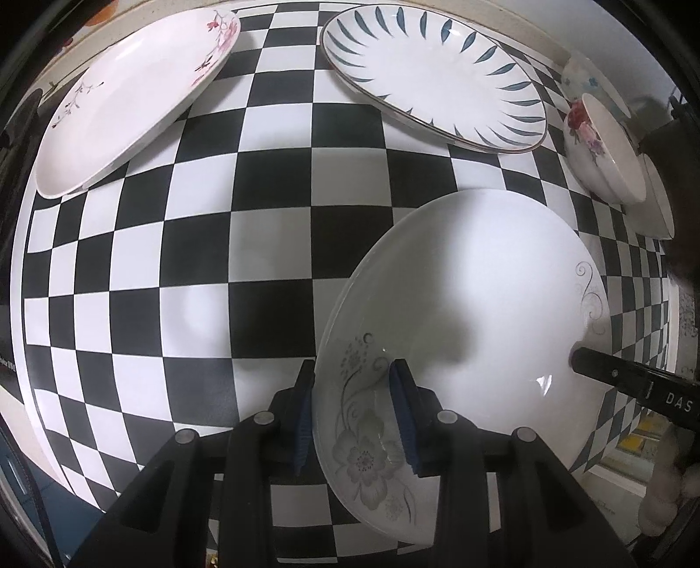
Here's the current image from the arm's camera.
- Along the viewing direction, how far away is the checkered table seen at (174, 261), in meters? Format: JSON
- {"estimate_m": 0.119}
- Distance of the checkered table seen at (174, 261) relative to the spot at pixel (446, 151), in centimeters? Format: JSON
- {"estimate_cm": 17.1}
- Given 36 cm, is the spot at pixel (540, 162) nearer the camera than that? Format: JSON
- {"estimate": true}
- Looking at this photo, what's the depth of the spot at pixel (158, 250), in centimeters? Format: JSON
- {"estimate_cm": 11.8}
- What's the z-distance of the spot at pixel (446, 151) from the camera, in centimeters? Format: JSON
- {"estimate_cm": 14.3}
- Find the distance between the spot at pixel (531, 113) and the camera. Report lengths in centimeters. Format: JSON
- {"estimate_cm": 13.1}
